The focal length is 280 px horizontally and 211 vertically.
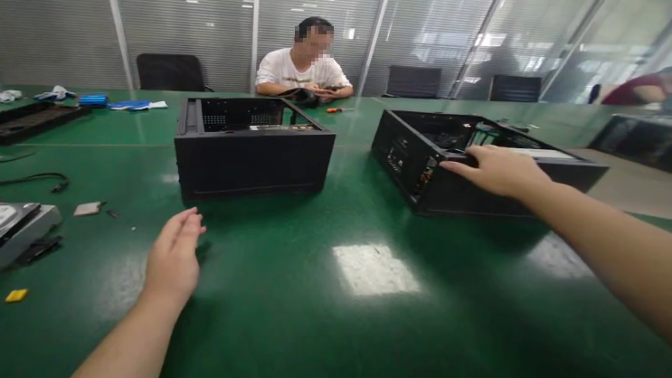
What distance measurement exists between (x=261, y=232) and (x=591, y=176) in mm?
560

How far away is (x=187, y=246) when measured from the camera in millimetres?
305

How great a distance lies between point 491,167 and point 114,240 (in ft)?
1.866

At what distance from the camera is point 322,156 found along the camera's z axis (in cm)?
54.6

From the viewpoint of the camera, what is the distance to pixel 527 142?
70.9 cm

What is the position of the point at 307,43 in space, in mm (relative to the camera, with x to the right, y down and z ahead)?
(-131, -931, 1233)

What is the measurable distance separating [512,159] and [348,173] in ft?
1.133

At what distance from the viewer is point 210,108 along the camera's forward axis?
70.2 cm

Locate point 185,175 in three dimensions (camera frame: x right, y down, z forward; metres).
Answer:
(-0.260, -0.028, 0.451)

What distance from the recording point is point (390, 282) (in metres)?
0.435

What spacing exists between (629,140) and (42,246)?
167.9 cm

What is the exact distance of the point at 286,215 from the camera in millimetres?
520

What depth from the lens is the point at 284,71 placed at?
4.797 feet

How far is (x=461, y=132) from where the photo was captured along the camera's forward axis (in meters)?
0.851

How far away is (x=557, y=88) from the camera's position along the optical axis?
5.358m

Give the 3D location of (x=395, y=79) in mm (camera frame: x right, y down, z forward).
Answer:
(490, -1204, 2304)

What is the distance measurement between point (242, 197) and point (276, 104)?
1.386ft
